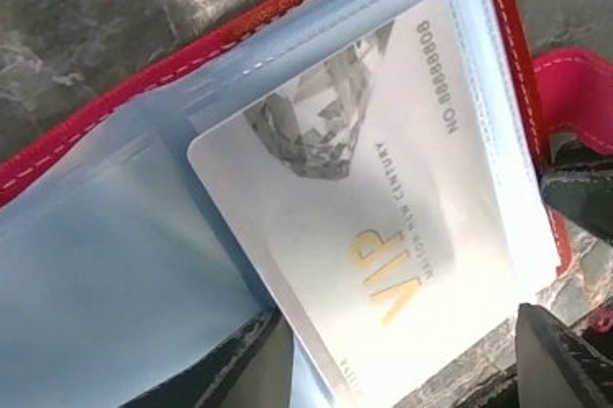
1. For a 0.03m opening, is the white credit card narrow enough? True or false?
false
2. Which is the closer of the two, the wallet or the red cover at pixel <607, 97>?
the wallet
